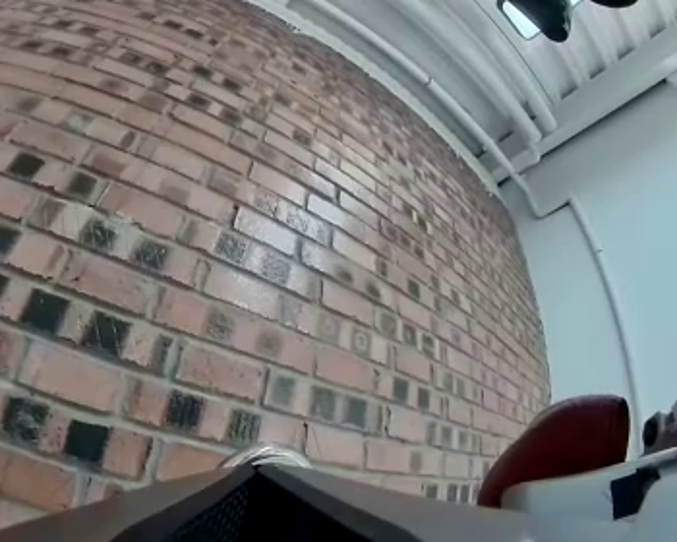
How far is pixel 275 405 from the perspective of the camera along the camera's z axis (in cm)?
35.6

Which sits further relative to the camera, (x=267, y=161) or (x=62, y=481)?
(x=267, y=161)

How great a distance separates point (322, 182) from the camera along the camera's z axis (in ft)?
2.059

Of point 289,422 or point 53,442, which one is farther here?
point 289,422

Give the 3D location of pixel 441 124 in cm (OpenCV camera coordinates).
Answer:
(60.6, -82.5, 167.2)

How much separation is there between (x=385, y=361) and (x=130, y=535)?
1.714 ft

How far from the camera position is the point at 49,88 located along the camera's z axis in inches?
12.44

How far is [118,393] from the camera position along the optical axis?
23.4 centimetres

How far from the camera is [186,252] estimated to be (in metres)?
0.363

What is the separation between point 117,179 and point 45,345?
0.255 m

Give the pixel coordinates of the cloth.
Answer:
(561, 446)

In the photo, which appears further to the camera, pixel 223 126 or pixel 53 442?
pixel 223 126

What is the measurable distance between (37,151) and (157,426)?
425 mm

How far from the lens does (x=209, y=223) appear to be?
1.335 feet

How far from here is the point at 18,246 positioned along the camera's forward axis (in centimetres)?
21.5

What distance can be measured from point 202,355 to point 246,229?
214 mm

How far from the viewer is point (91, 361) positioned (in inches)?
8.99

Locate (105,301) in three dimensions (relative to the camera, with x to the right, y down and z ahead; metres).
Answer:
(-0.265, 0.025, 0.265)
